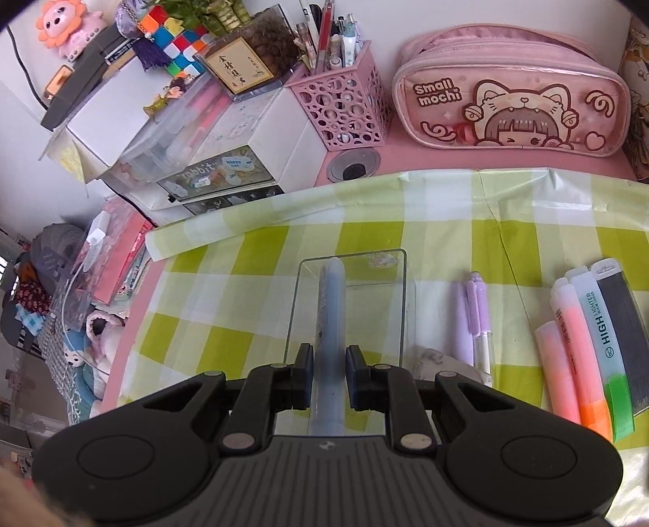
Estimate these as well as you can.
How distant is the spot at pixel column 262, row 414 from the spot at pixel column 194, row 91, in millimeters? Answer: about 301 millimeters
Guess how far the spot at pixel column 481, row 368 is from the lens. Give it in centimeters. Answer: about 15.9 centimeters
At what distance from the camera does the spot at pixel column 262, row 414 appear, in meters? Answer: about 0.066 meters
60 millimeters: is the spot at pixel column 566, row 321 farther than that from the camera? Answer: yep
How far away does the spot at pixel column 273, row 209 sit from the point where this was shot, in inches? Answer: about 10.4 inches
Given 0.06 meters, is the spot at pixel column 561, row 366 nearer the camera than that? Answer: nope
